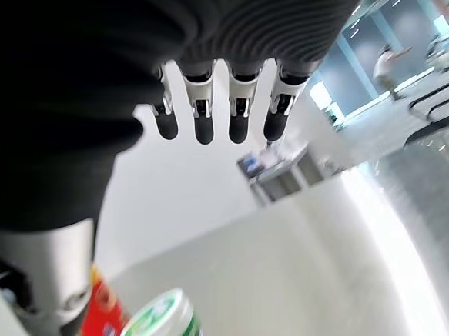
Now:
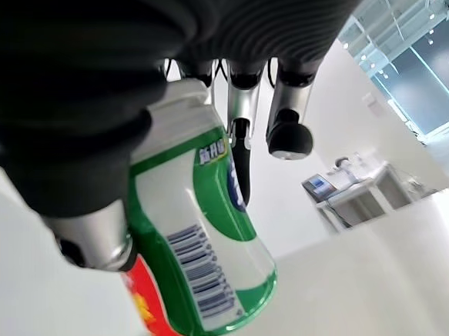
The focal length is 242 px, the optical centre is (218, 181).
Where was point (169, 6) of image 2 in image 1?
on the gripper
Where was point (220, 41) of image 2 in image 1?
on the gripper
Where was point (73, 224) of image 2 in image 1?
on the gripper
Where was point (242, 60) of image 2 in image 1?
on the gripper
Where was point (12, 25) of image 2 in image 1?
on the gripper
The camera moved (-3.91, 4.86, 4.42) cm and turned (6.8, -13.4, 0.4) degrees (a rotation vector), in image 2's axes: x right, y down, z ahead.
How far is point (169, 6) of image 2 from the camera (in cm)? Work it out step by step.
Same point in image 1: it moves with the camera, so can't triangulate
Depth ≈ 5.0 cm
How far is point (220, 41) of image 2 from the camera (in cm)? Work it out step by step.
Same point in image 1: it moves with the camera, so can't triangulate
Depth ≈ 7.5 cm
